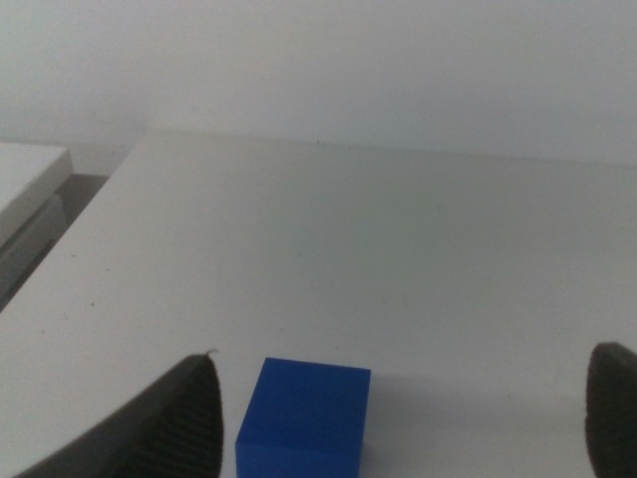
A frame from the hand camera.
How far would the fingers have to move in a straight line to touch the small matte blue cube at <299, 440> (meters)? Around 0.147 m to the small matte blue cube at <299, 440>.
